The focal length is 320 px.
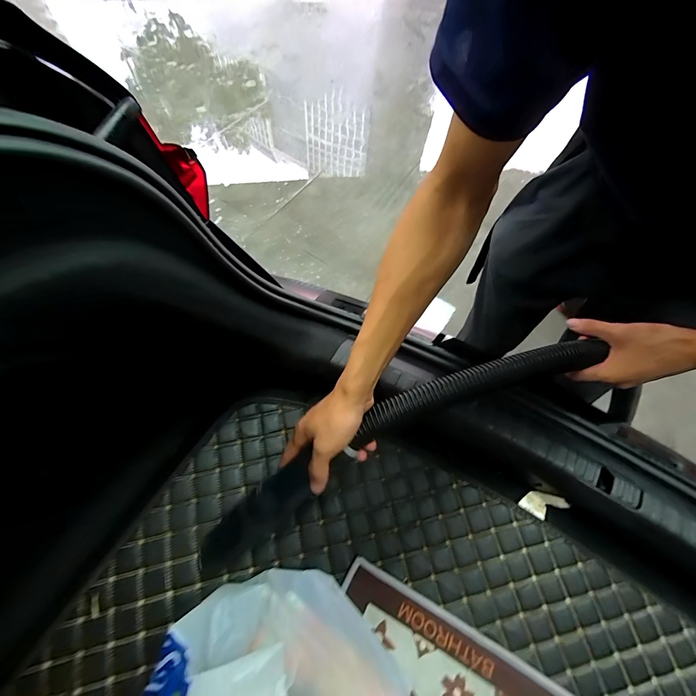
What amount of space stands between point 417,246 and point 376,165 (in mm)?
1760

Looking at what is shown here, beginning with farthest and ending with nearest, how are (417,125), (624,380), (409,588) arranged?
(417,125), (409,588), (624,380)

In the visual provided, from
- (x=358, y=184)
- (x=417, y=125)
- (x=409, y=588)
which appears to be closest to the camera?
(x=409, y=588)

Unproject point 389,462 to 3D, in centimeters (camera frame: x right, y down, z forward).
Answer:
(6.8, 18.7, 52.4)

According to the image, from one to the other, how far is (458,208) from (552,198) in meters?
0.286

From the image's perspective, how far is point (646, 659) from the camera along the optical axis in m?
0.435

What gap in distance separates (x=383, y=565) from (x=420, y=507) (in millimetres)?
97

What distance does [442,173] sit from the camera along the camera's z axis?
0.961ft

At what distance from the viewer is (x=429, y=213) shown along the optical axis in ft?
1.009

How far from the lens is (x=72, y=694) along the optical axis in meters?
0.389

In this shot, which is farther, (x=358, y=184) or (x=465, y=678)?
(x=358, y=184)

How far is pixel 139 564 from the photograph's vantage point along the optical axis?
1.451 ft

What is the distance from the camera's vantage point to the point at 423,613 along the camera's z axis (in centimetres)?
44.2

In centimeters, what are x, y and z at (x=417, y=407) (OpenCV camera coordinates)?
(8.3, 7.2, 38.8)

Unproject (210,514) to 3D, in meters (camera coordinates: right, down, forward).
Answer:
(-0.204, 0.247, 0.478)

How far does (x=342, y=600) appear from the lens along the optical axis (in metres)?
0.434

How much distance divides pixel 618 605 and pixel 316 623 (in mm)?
426

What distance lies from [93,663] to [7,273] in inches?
19.25

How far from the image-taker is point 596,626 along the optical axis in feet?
1.470

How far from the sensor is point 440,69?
23.4 centimetres

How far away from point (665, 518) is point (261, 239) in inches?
60.27

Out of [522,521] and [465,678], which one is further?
[522,521]

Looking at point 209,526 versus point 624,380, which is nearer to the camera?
point 624,380
